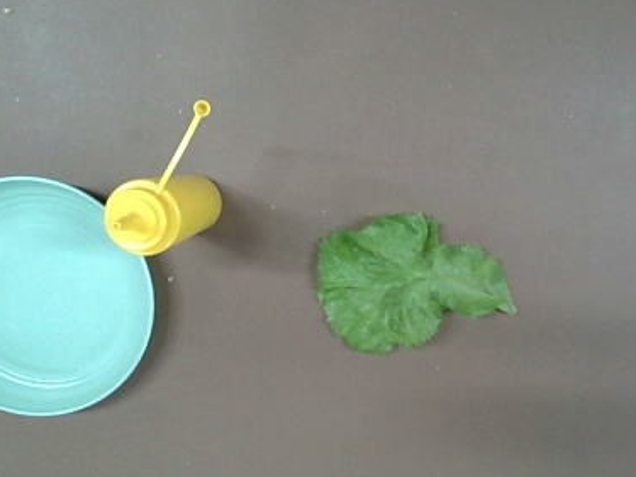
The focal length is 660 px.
- Find the real distance, not the image one, between the surface at (x=224, y=78) and the surface at (x=226, y=411). Give it in mm. Roughly is fine.
= 282
- From this vantage point, how far off is the surface at (x=226, y=411), in mm? Roughly is fine.
= 575
- Determine whether the surface at (x=475, y=133) is positioned at a distance of less than 1000 millimeters from the camera. (Y/N)
= Y
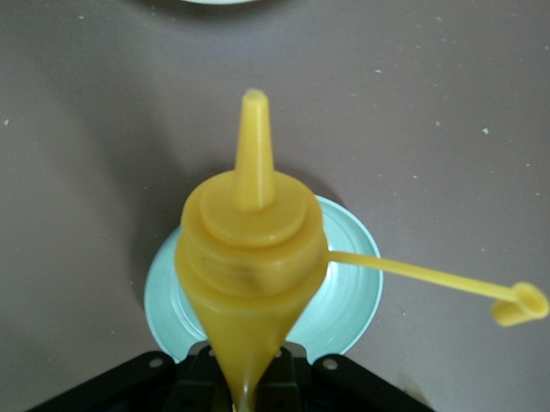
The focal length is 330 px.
- Find the real distance, not the image one, between the surface at (x=88, y=269) and the surface at (x=499, y=131). Give it in mm. Roughly is fine.
= 363
- From this vantage point, how far off is the surface at (x=530, y=74), in mm? Roughly is fine.
= 268
- Determine whether the surface at (x=499, y=131) is positioned at a distance of less than 100 millimeters from the camera. (Y/N)
= N
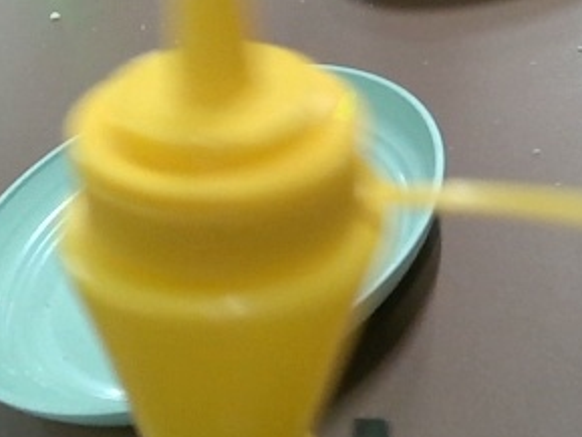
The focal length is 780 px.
- Find the real distance, not the image one, between the surface at (x=17, y=393) and the surface at (x=554, y=385). Give it in mm. Roughly is fine.
= 168
- From this vantage point, how far off is the surface at (x=200, y=67), in mm? Roughly is fine.
= 88
- Determine whether the surface at (x=554, y=385) is positioned at a distance of less than 500 millimeters from the camera. (Y/N)
= Y
